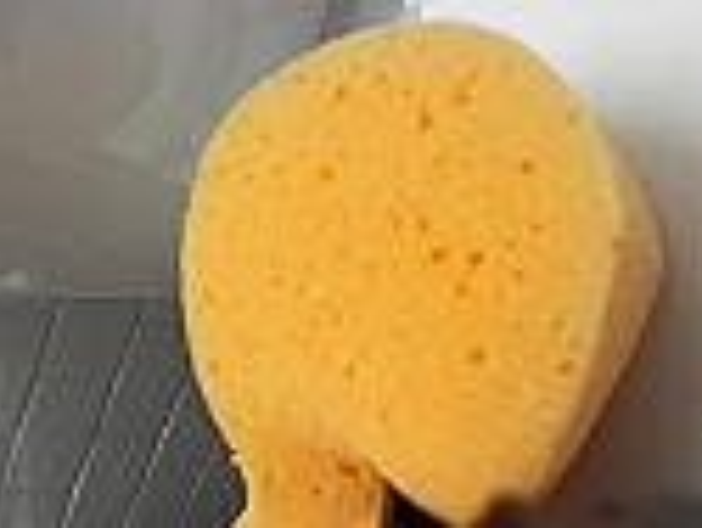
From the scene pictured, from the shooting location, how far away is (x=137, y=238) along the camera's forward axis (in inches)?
11.85

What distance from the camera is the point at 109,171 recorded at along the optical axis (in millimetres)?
272

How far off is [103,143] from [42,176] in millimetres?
38

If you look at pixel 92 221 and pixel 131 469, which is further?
pixel 131 469

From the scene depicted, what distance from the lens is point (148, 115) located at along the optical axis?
10.41 inches

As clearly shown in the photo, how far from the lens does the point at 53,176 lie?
26.5 centimetres

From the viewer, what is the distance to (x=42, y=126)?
9.84 inches

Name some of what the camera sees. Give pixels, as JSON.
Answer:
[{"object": "sponge", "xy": [412, 266]}]

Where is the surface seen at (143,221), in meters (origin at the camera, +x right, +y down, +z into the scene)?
(-0.125, -0.025, 0.295)

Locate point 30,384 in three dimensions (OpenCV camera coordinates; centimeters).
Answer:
(-33.0, 12.5, 50.3)

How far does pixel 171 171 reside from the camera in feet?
0.928

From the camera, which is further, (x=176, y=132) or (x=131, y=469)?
(x=131, y=469)

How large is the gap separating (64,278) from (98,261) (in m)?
0.024

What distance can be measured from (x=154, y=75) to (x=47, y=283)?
0.147m

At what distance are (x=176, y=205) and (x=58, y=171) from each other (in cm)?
6.3

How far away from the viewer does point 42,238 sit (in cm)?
28.3

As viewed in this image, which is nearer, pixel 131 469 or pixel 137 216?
pixel 137 216

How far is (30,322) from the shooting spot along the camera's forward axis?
1.558 feet
